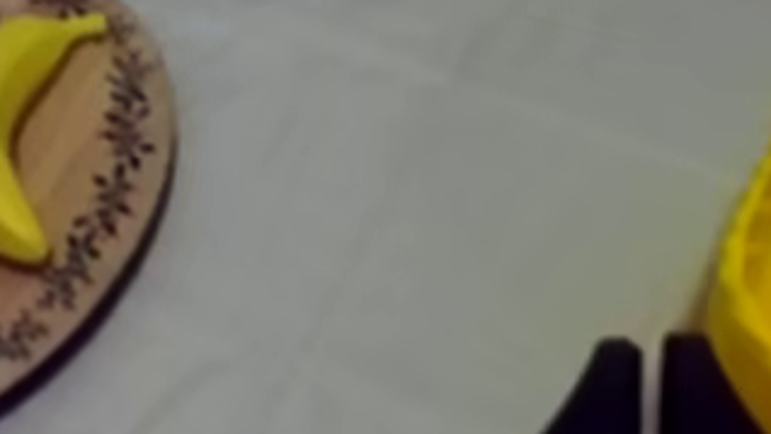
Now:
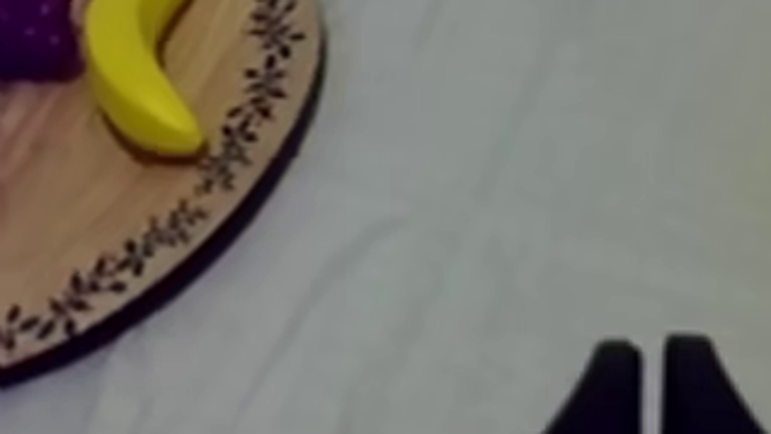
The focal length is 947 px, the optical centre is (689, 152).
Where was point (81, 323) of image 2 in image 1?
out of view
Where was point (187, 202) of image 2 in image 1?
[29, 314]
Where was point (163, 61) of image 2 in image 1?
[16, 154]
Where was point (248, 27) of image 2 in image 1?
[101, 128]
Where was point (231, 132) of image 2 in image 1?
[76, 243]
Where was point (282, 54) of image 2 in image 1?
[131, 164]
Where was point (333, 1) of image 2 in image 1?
[187, 106]
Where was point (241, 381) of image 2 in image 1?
out of view
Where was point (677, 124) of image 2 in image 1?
[509, 282]
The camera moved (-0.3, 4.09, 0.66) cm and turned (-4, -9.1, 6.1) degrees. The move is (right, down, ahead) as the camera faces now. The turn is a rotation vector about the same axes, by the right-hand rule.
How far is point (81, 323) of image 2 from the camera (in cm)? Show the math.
In image 1: out of view, so can't triangulate
Depth: about 25.6 cm
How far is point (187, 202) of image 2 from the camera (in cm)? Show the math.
In image 1: (29, 314)
Lens distortion: too large to triangulate
Depth: about 30.0 cm
